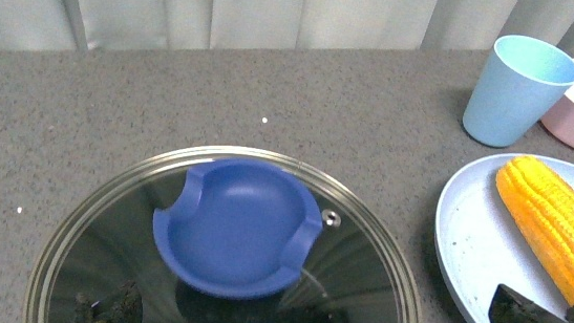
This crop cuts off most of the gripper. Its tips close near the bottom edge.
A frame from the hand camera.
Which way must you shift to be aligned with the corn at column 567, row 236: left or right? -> right
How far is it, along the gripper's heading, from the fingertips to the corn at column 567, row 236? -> about 16.6 cm
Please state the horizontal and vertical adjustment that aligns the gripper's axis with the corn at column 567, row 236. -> right 19.4 cm, down 8.2 cm
